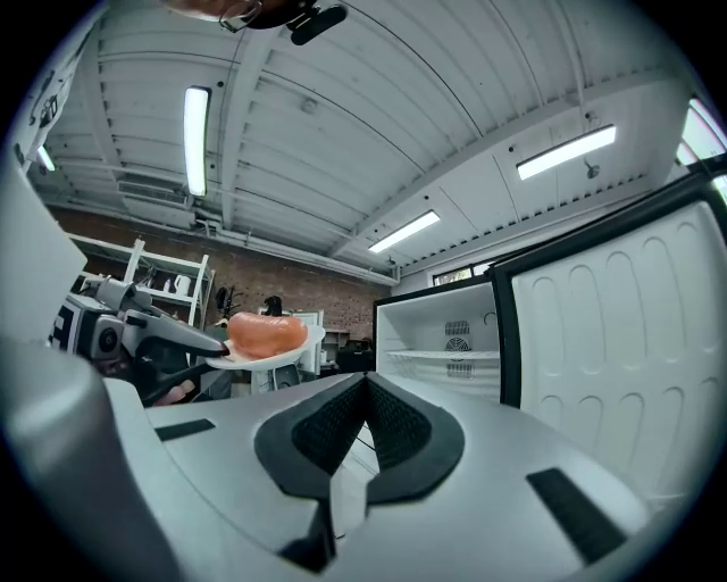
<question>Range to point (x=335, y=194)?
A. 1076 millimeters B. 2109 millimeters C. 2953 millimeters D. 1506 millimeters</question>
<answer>B.</answer>
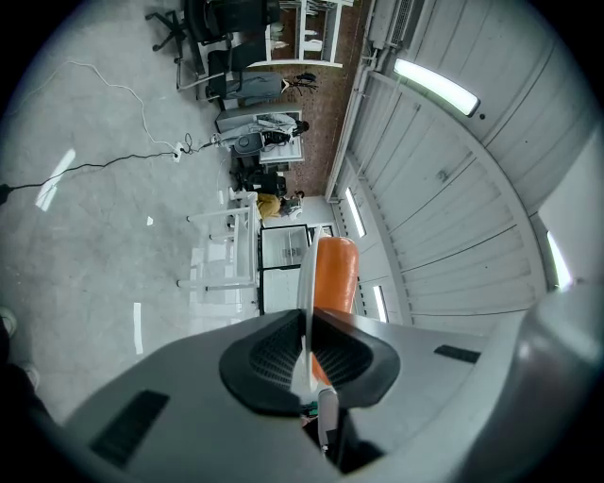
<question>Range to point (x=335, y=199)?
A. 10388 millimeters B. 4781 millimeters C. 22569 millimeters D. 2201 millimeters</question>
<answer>B.</answer>
